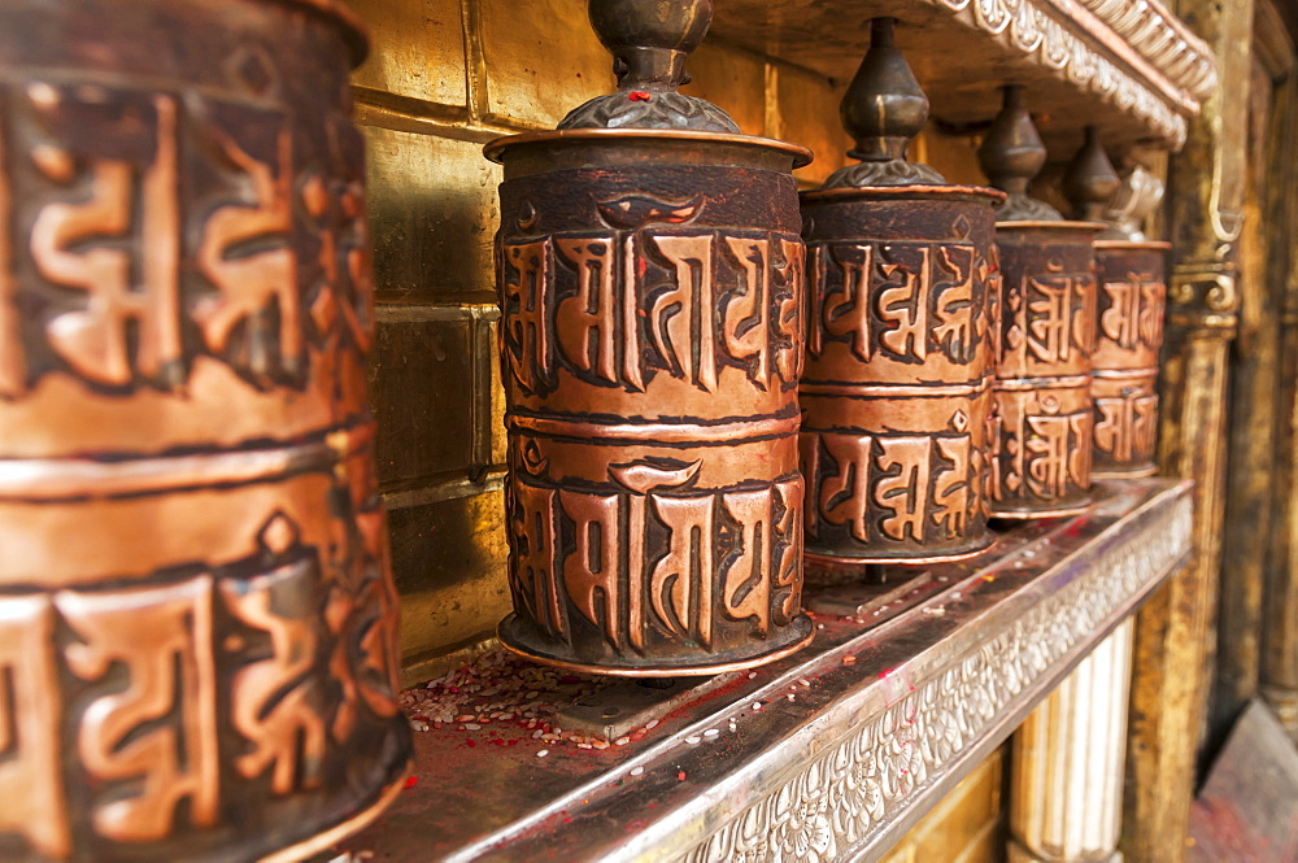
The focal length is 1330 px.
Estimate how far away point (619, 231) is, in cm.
57.1
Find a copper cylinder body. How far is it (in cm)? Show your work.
Location: (652, 399)
Edge pixels: (644, 134), (656, 675)
Size in the image = √((656 − 644)² + (675 − 134)²) = 541 px
True size ≈ 24.0 cm
Distance from the camera = focal length × true size ÷ size in the image = 1330 × 24.0 ÷ 541 = 59.0 cm
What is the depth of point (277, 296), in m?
0.41
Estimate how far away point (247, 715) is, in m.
0.41
